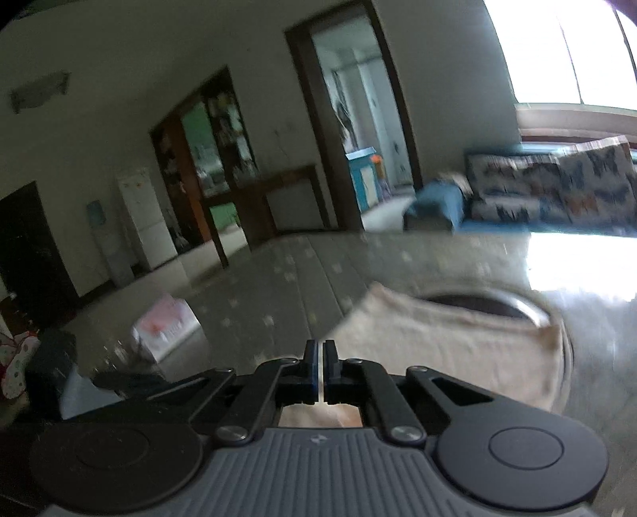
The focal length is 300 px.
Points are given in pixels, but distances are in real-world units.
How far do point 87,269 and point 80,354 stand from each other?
194.1cm

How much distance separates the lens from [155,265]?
149.91 inches

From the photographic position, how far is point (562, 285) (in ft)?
1.075

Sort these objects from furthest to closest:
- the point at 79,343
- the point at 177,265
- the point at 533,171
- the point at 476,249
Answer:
the point at 177,265
the point at 79,343
the point at 533,171
the point at 476,249

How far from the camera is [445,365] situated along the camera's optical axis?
28.9 centimetres

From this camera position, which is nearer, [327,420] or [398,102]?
[327,420]

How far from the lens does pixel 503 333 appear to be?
29.9cm

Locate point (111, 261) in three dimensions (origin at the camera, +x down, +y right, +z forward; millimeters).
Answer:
(-236, -3044, 3580)

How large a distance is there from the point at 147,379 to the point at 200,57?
3.695m

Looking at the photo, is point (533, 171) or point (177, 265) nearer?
point (533, 171)

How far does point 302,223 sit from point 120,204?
2.837 meters

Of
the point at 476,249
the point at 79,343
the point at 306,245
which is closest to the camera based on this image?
the point at 476,249

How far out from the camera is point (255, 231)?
333.5 cm

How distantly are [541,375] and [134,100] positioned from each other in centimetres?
513.8

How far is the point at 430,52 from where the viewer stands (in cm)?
146.3

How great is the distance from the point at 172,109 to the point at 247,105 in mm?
1604

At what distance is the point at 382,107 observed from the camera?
3.863 meters

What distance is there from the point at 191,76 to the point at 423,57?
277.6cm

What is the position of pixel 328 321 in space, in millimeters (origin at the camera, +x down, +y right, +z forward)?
(65, 14, 430)

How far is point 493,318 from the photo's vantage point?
1.075ft

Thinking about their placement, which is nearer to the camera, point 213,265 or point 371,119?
point 213,265

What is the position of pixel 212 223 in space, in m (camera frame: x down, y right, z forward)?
(-0.506, -1.005, 2.661)

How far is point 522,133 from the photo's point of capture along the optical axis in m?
1.548
